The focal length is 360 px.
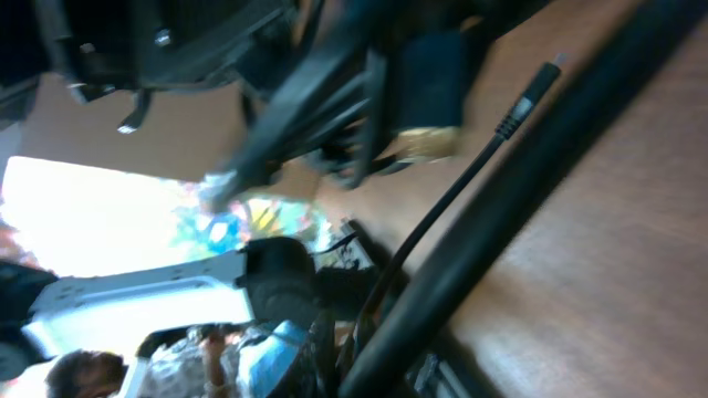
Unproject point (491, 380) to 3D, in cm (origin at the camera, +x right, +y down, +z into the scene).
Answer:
(10.2, 13.3, 25.9)

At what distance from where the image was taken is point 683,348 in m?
0.156

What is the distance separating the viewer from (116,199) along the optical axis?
199.0 centimetres

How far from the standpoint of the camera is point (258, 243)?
39.5 centimetres

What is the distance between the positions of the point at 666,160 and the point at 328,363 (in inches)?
7.62

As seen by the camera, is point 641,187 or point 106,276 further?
point 106,276

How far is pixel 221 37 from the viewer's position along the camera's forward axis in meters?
0.159

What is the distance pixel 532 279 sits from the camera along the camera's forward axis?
0.774ft

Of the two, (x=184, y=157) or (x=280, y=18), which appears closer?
(x=280, y=18)

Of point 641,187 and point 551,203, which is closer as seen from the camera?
point 641,187

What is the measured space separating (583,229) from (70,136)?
1.007m

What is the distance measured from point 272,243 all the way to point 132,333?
0.161m

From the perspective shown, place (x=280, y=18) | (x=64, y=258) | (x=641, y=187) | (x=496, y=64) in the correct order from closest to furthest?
(x=280, y=18)
(x=641, y=187)
(x=496, y=64)
(x=64, y=258)

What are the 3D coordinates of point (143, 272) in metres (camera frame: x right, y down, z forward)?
(-0.213, 0.076, 0.367)

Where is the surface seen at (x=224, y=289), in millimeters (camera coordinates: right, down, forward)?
(-123, 88, 348)

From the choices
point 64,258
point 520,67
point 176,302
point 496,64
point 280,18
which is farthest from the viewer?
point 64,258

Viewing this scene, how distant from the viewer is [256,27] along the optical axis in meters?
0.155

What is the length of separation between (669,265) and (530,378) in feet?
0.361

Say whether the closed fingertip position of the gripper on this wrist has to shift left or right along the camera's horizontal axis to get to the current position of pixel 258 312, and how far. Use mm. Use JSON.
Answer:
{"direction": "left", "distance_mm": 93}

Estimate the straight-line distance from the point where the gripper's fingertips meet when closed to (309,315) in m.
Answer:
0.290

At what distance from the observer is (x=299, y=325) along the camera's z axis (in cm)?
37.0

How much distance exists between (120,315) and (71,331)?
0.043 meters

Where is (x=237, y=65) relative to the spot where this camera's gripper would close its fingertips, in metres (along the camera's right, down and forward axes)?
(-0.053, -0.097, 0.073)

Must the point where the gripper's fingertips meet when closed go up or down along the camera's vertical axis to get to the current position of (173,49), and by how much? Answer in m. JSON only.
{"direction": "up", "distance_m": 0.104}

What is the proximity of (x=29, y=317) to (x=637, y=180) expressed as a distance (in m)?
0.475

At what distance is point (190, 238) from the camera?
224.2 cm

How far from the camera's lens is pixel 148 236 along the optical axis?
7.016 feet
